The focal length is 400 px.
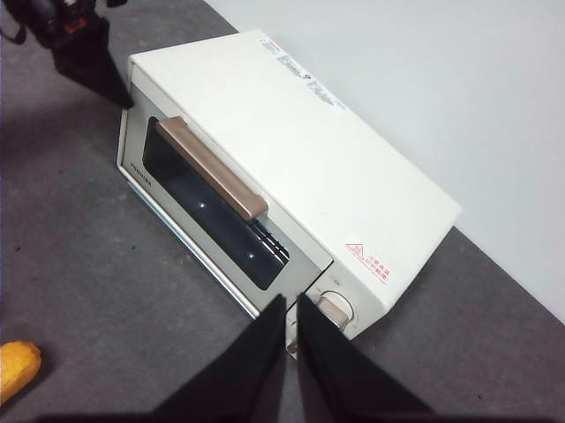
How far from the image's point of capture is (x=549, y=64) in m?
0.580

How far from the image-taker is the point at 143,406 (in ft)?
1.339

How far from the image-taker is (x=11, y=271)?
436mm

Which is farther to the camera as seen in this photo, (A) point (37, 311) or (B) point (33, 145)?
(B) point (33, 145)

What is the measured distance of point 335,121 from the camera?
0.490 meters

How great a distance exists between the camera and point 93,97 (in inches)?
24.96

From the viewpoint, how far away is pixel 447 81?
0.677 metres

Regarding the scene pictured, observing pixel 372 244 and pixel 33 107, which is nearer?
pixel 372 244

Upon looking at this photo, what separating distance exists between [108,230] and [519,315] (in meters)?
0.692

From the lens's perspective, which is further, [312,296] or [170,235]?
[170,235]

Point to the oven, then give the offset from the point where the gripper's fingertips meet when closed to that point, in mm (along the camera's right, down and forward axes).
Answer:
(292, 158), offset (2, -84, 292)

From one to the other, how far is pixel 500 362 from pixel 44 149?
0.746m

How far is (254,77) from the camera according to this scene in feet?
1.573

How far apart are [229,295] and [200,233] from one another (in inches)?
3.72

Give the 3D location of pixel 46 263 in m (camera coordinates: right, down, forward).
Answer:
(-0.277, 0.061, 0.456)

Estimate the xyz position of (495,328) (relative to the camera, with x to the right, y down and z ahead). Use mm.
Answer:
(346, 199, 672)

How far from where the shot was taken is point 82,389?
396 millimetres

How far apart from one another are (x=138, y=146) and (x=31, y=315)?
8.61 inches
